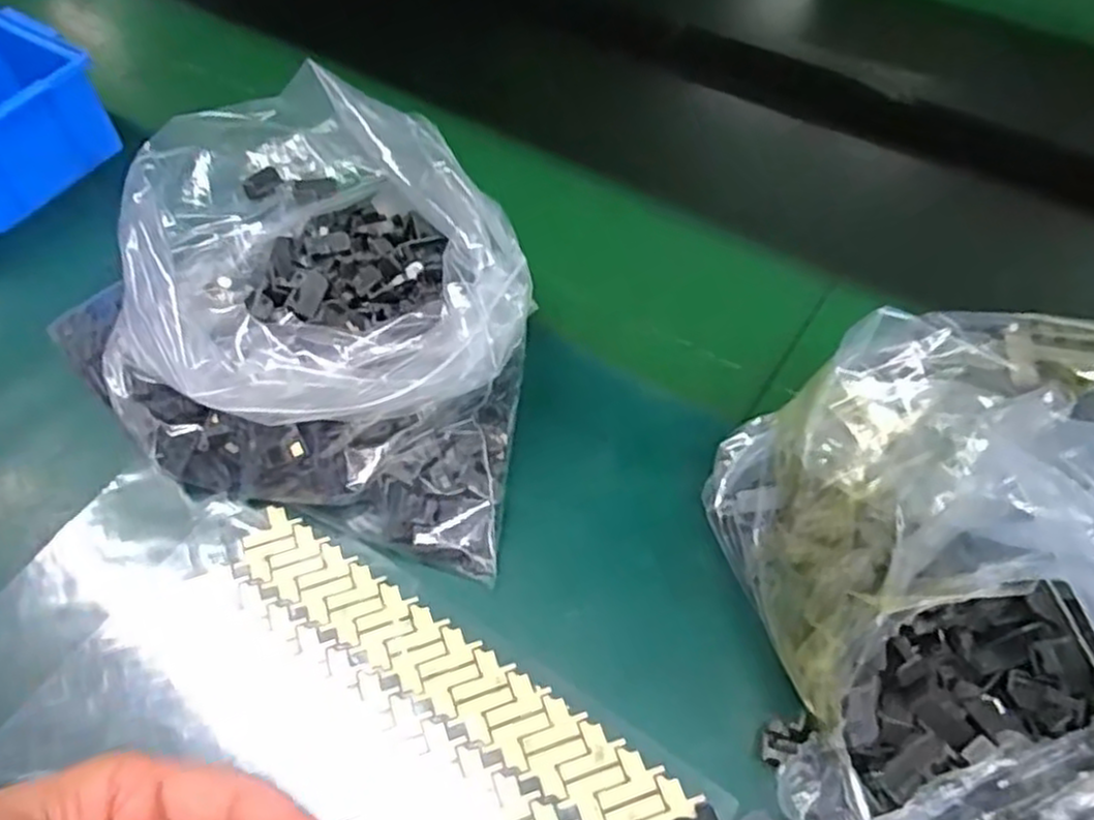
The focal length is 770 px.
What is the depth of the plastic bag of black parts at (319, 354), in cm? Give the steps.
Endpoints: (48, 331), (508, 466)
Physical span ≈ 22.4 cm
Span in pixels = √((508 - 48)² + (466 - 331)²) = 479 px
Depth = focal length · physical span / span in pixels = 770 · 22.4 / 479 = 36.0 cm
